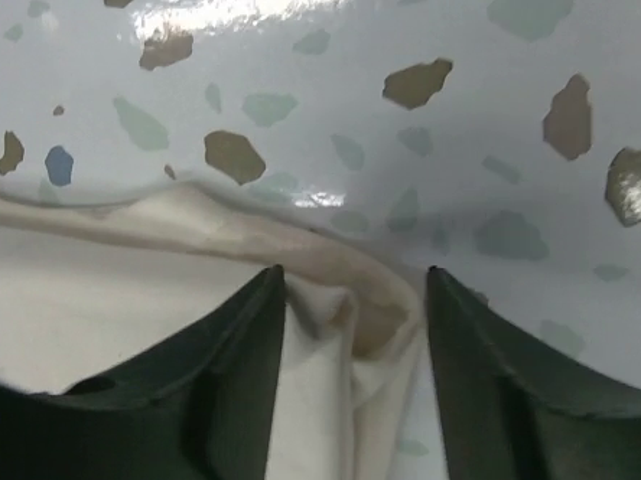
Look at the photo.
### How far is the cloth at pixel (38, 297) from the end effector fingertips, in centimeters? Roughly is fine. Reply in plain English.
Close to 11 cm.

